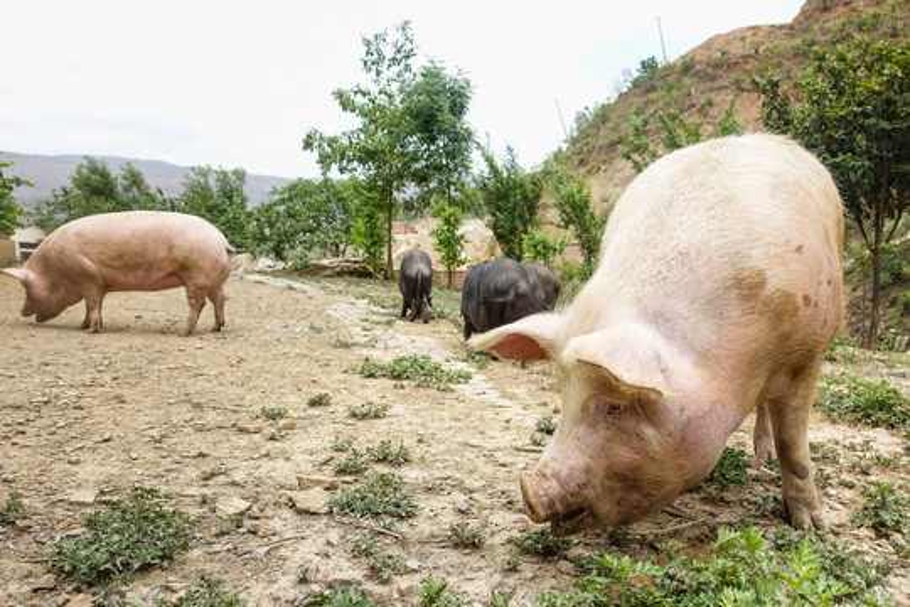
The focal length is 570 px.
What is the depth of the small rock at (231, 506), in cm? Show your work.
Edges: (215, 507), (251, 506)
Actual size ≈ 18.5 cm
Apparent size = √((251 - 215)² + (507 - 506)²) = 36 px
Distance from the camera = focal length · actual size / apparent size = 570 · 18.5 / 36 = 292.9 cm
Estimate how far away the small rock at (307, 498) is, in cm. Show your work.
Edges: (289, 498), (331, 498)
Actual size ≈ 21.7 cm
Apparent size = 331 - 289 = 42 px
Distance from the camera = focal length · actual size / apparent size = 570 · 21.7 / 42 = 294.5 cm
